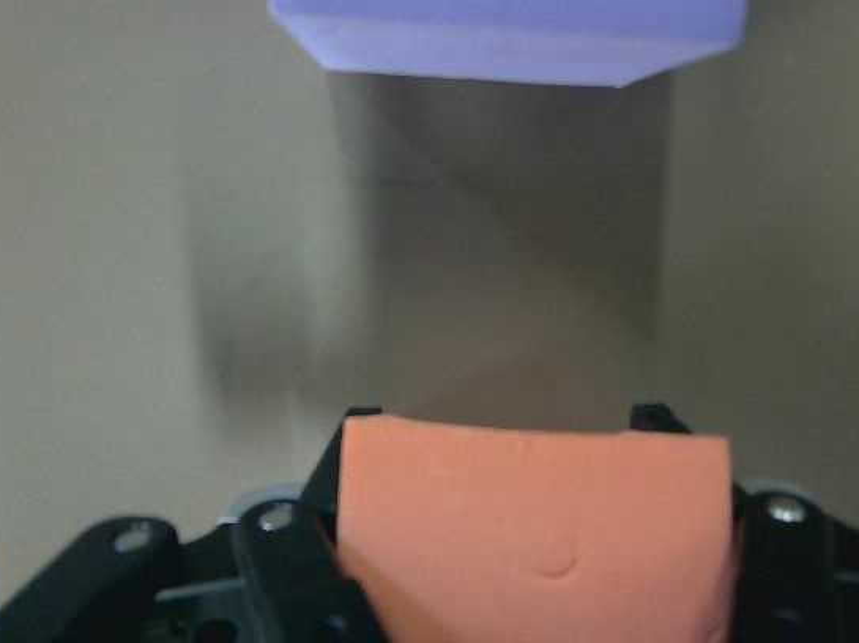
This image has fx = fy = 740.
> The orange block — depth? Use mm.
110 millimeters
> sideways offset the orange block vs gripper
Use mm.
6 millimeters to the left
